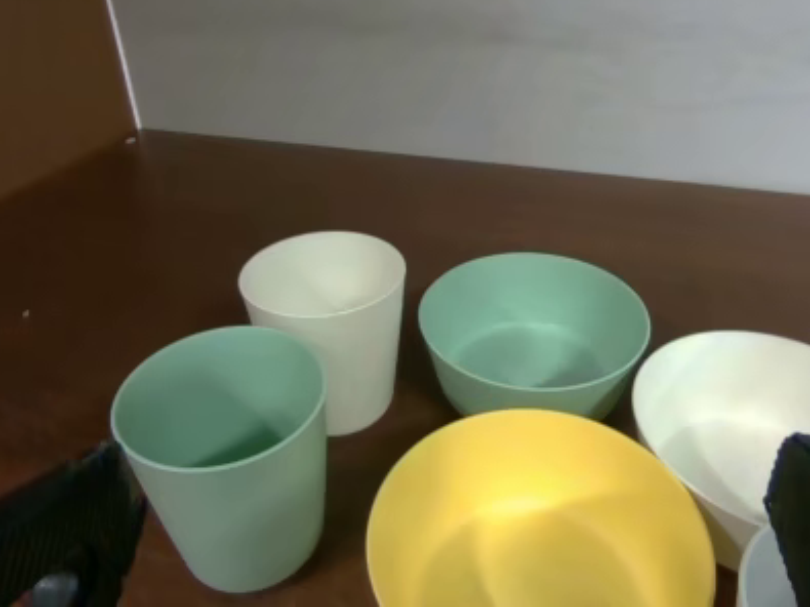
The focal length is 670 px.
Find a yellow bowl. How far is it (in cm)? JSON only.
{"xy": [534, 515], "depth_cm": 28.7}
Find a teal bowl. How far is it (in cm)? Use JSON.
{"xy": [534, 322], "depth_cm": 40.9}
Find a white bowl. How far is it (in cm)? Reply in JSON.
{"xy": [735, 388], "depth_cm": 34.1}
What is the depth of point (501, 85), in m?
0.610
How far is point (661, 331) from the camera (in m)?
0.411
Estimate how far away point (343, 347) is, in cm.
30.0
